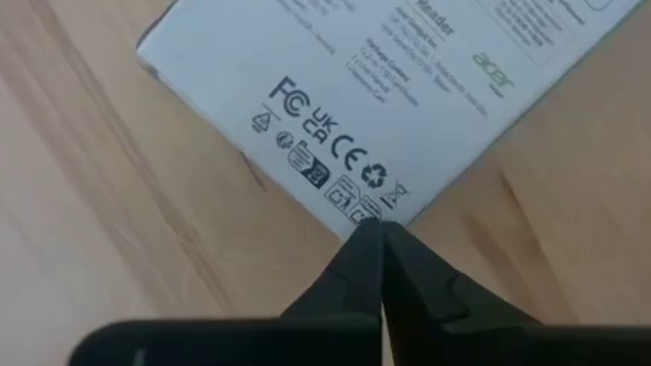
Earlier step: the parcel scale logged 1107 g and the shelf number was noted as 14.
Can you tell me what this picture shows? A white printed Acer box with certification symbols lies on a wooden surface, with a dark gripper at the bottom of the view.
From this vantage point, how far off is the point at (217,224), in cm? Approx. 12.3 cm
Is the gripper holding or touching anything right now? Possibly touching the box's corner
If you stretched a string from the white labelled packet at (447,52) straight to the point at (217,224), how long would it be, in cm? Approx. 8.2 cm
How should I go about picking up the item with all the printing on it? Grip it gently by its edges so the packaging doesn't get crushed.
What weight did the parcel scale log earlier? The scale logged 1107 g.
